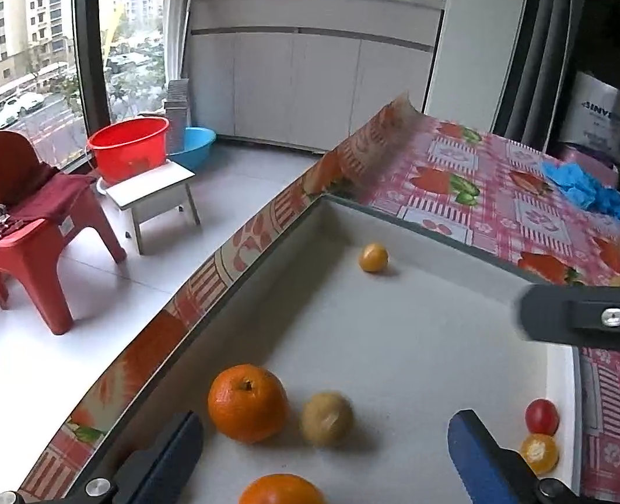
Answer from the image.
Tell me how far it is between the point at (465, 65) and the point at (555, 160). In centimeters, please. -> About 74.7 cm
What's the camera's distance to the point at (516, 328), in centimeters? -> About 23.3 cm
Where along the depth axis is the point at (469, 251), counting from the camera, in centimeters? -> About 25.2 cm
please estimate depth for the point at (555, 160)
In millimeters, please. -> About 560 mm
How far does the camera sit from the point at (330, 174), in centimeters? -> About 35.9 cm
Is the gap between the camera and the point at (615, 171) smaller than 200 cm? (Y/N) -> Y
